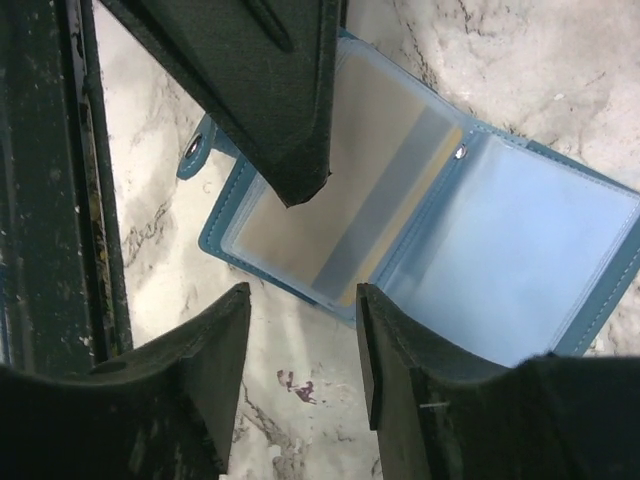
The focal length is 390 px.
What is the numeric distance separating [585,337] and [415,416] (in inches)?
4.63

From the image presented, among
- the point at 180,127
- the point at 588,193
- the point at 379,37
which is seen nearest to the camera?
the point at 588,193

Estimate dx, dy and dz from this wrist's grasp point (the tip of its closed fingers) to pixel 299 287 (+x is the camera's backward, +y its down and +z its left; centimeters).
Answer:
(-1.6, -0.1, 0.4)

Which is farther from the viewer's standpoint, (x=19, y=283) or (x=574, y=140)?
(x=19, y=283)

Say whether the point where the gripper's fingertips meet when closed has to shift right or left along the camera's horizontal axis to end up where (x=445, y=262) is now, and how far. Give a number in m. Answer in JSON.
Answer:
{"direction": "right", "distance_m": 0.056}

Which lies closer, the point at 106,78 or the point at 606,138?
the point at 606,138

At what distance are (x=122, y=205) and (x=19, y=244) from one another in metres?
0.077

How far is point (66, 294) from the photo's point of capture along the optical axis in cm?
22.2

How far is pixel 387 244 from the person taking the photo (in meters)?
0.166

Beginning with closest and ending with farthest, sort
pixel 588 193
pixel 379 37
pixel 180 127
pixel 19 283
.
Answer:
pixel 588 193
pixel 379 37
pixel 180 127
pixel 19 283

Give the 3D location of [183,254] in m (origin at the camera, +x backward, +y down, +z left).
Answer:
(-0.201, 0.006, 0.072)

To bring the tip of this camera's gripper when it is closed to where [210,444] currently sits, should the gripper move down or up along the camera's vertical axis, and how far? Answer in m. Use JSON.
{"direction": "down", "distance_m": 0.028}

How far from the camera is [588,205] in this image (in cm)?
14.7

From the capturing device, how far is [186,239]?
0.201 m

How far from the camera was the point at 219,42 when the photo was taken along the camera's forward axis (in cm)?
8.8

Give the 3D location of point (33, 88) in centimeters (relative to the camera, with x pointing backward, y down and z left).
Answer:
(-23.1, -9.2, 17.3)

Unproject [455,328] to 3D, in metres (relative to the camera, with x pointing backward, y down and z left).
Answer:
(-0.157, 0.034, -0.053)

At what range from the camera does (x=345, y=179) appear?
0.156m

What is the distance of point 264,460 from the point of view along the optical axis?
0.187m

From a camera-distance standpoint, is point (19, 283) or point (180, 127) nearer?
point (180, 127)

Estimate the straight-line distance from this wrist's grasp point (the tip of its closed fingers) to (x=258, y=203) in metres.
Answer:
0.041

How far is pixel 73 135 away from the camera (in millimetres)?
225

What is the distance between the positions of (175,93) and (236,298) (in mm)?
134

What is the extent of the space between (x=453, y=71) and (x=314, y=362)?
143mm

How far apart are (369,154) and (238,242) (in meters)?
0.063

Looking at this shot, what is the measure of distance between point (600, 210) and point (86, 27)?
0.276 meters

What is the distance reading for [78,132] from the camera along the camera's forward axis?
0.225m
